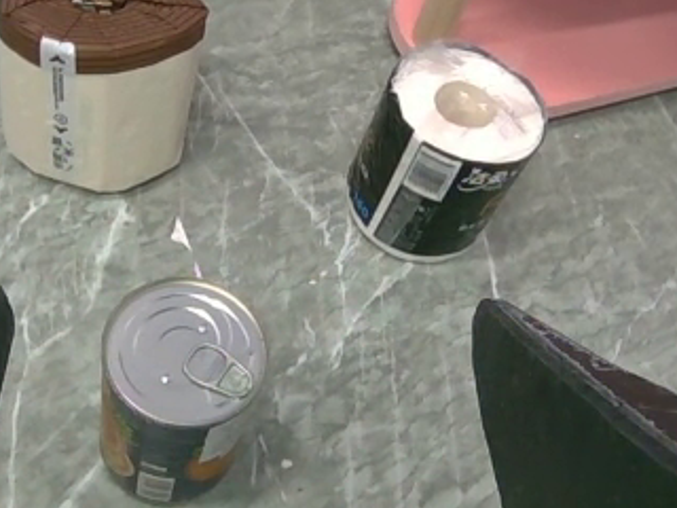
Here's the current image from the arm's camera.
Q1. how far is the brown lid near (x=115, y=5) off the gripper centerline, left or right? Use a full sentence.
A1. The side offset from the fingertips to the brown lid near (x=115, y=5) works out to 9 centimeters left.

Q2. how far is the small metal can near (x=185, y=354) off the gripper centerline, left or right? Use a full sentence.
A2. The side offset from the fingertips to the small metal can near (x=185, y=354) works out to 3 centimeters left.

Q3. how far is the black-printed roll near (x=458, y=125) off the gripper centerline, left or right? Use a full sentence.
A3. The side offset from the fingertips to the black-printed roll near (x=458, y=125) works out to 11 centimeters right.

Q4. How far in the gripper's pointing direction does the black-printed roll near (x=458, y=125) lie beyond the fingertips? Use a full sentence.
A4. The along-axis distance from the fingertips to the black-printed roll near (x=458, y=125) works out to 27 centimeters.

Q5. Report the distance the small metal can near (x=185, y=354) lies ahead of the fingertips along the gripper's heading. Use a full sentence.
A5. The fingertips would draw level with the small metal can near (x=185, y=354) after a forward move of 11 centimeters.

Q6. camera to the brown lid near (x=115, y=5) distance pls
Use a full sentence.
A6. Relative to the camera, the brown lid near (x=115, y=5) sits at a depth of 48 centimeters.

